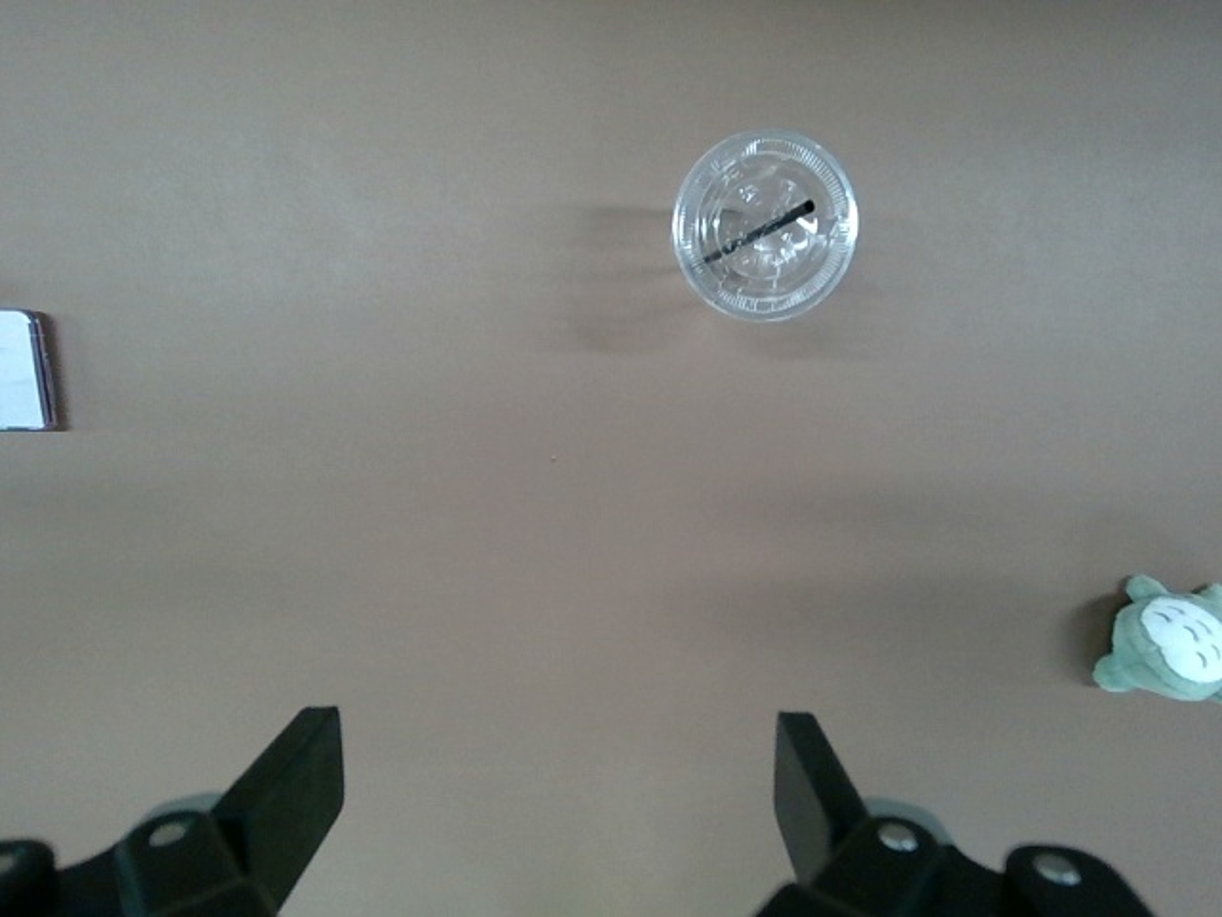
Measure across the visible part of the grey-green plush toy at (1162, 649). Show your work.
Physical span ≈ 7.4 cm
Edge pixels: (1157, 692), (1169, 592)
Apparent span = √((1169 − 1157)² + (692 − 592)²) = 101 px
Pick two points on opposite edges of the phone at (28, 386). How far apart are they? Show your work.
Physical span ≈ 8.4 cm
Edge pixels: (28, 312), (28, 428)
Apparent span = 428 − 312 = 116 px
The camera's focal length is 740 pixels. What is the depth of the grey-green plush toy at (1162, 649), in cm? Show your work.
Depth = focal length × physical span / apparent span = 740 × 7.4 / 101 = 54.2 cm
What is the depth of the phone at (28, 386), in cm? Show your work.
Depth = focal length × physical span / apparent span = 740 × 8.4 / 116 = 53.6 cm
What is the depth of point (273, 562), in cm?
57.1
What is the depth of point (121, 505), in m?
0.56
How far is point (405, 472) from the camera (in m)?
0.56
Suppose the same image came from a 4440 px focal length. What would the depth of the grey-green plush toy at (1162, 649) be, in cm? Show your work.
Depth = focal length × physical span / apparent span = 4440 × 7.4 / 101 = 325.3 cm
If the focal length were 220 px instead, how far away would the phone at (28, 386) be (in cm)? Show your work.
Depth = focal length × physical span / apparent span = 220 × 8.4 / 116 = 15.9 cm
